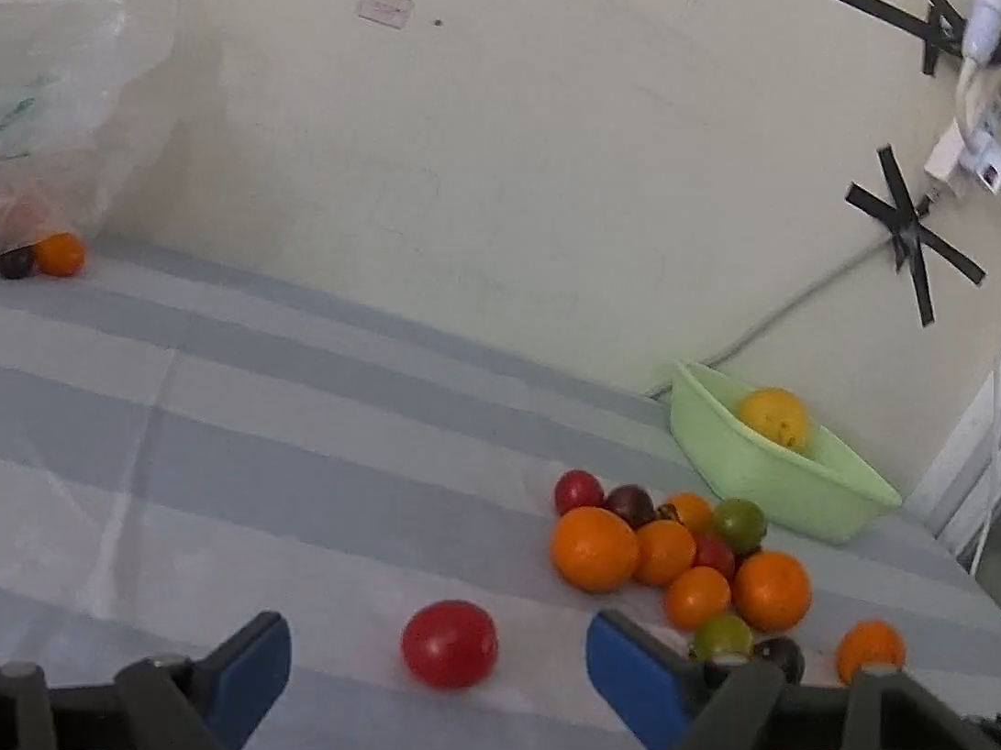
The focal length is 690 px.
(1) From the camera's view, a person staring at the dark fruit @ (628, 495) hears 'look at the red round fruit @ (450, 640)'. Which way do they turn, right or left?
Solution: Left.
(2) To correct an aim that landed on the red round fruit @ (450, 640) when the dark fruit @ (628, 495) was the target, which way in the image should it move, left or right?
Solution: Right.
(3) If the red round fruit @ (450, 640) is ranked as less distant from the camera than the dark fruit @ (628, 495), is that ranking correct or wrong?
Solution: Correct.
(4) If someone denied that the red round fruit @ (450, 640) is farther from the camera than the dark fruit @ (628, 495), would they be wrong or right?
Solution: Right.
